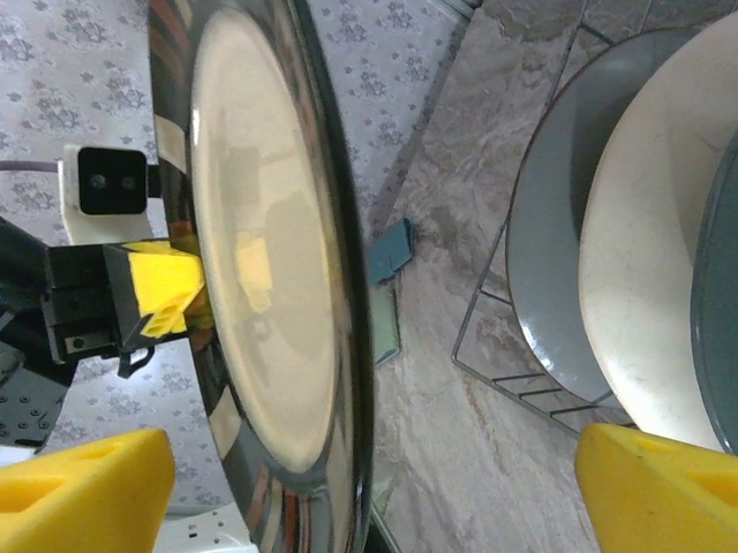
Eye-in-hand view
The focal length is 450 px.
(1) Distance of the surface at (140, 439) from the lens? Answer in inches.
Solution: 3.3 inches.
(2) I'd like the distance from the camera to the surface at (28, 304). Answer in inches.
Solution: 12.0 inches.
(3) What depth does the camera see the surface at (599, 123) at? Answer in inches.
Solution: 8.4 inches.
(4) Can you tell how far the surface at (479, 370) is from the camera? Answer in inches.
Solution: 19.4 inches.
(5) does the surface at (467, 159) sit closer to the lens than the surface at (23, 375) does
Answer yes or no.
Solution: No.
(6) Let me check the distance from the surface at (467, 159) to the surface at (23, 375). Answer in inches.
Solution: 21.2 inches.
